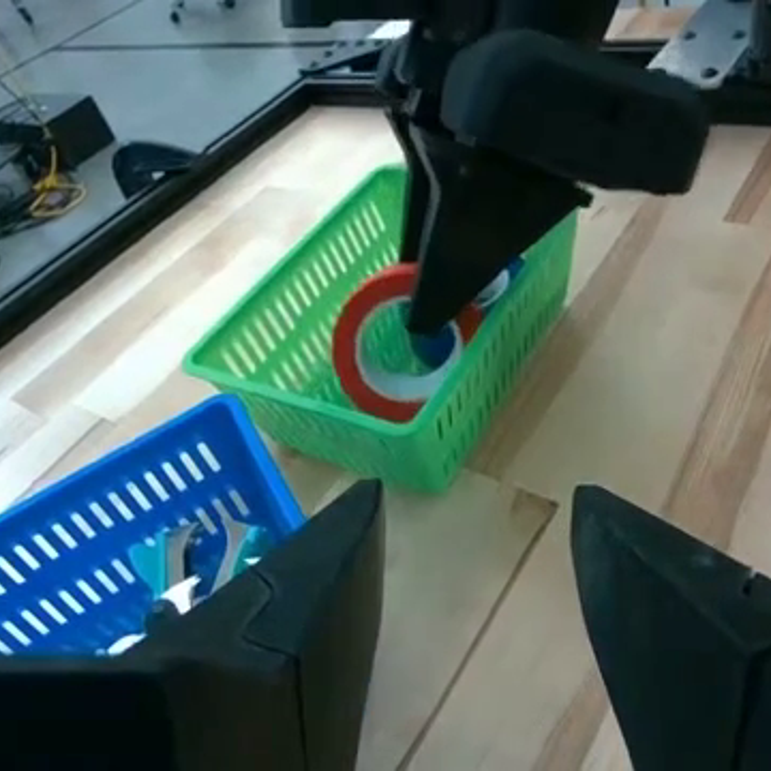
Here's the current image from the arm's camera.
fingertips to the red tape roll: 0.16m
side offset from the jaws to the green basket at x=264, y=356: 0.08m left
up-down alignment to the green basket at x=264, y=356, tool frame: 0.03m down
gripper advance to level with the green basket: 0.20m
